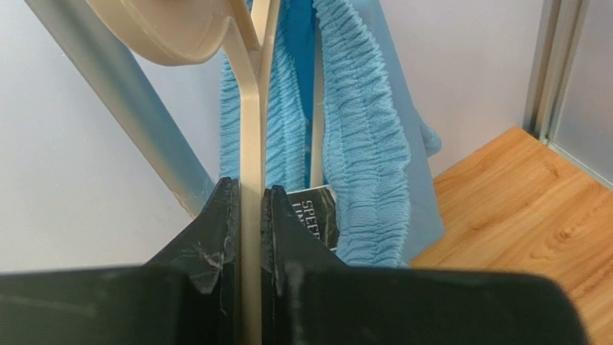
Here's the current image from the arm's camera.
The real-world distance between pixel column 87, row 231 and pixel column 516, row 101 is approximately 55 cm.
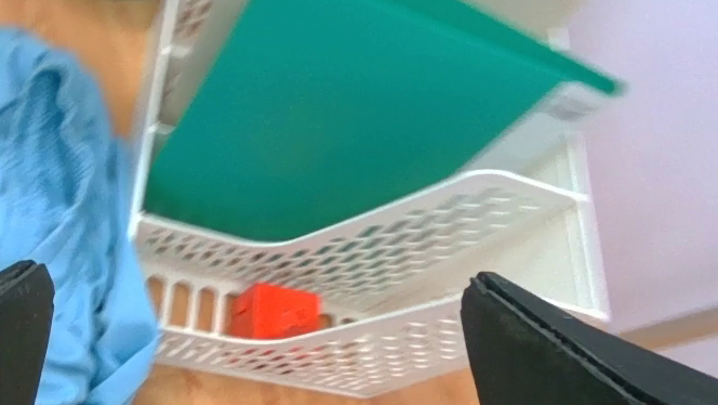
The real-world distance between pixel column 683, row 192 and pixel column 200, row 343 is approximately 53 cm.
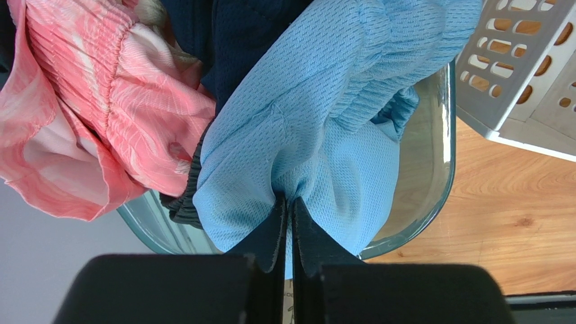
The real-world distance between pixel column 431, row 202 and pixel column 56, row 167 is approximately 24 cm.
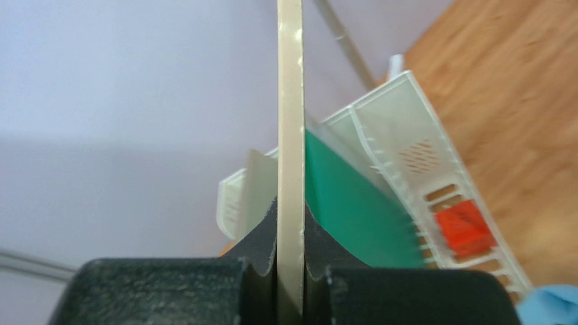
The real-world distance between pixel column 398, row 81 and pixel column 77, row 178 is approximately 63 cm.
